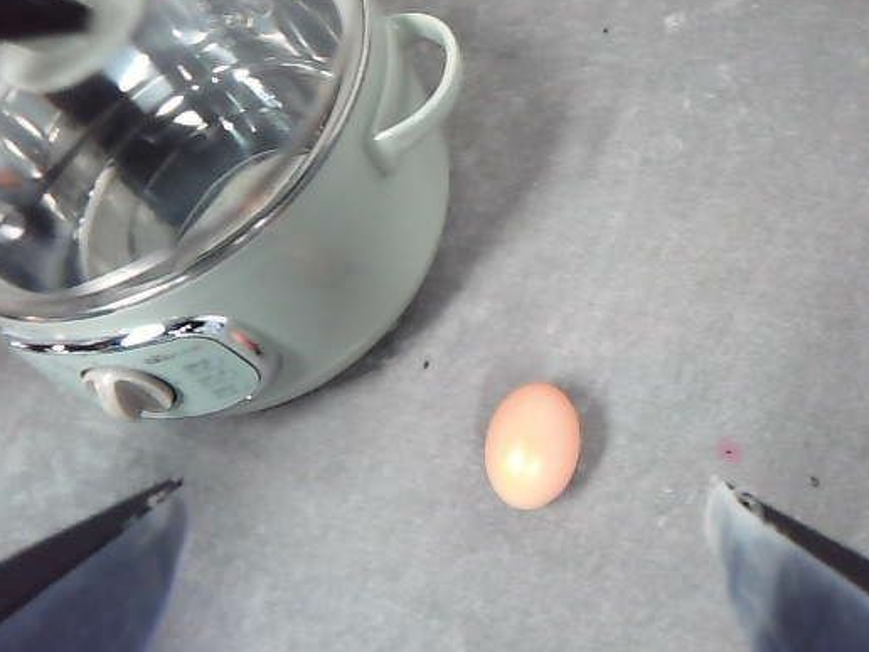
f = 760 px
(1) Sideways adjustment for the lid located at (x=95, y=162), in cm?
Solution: 20.4 cm to the left.
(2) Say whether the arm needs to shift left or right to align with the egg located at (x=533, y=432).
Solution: Right.
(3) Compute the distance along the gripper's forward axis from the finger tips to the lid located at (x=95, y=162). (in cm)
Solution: 32.6 cm.
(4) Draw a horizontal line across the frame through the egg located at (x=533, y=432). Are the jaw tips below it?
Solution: Yes.
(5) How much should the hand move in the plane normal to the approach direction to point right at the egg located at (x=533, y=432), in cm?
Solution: 2.9 cm to the right, 8.2 cm down.
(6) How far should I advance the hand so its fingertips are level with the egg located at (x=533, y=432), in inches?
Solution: 7.8 in.
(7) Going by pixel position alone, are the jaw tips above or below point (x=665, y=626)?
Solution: Above.
